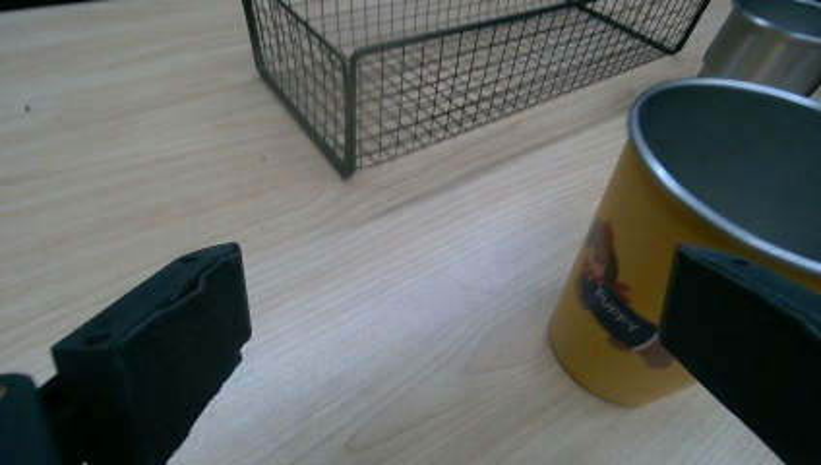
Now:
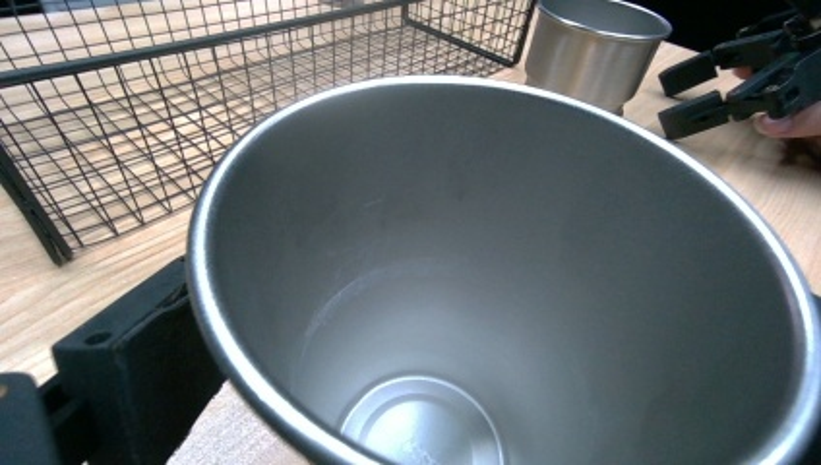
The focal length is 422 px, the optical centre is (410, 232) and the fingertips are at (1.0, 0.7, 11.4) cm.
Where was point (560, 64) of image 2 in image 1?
[742, 60]
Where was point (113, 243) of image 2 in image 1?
[375, 168]
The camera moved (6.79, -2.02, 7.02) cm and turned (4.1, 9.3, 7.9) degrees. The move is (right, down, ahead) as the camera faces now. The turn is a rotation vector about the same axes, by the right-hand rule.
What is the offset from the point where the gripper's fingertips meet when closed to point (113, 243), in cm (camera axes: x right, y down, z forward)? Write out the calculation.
Same point in image 1: (375, 168)
Lens distortion: small
Corrected for the turn = (375, 168) rotated by (-4.1, -9.3, -7.9) degrees = (299, 207)
Parallax in x = 299 − 113 = 186 px
Pixels from centre = 299 − 410 = -111 px
Depth = (focal length × move right − pixels from centre × move ahead) / parallax = (422 × 6.79 − (-111) × 7.02) / 186 = (2865.38 − (-779.22)) / 186 = 3644.6 / 186 = 19.6 cm
Right of the camera ≈ -14.0 cm
Down from the camera ≈ 0.5 cm
From the fingertips = (right, down, depth) − fingertips = (-14.0, 0.5, 19.6) − (1.0, 0.7, 11.4) = (-15.0, -0.2, 8.2) cm
Between the fingers? no
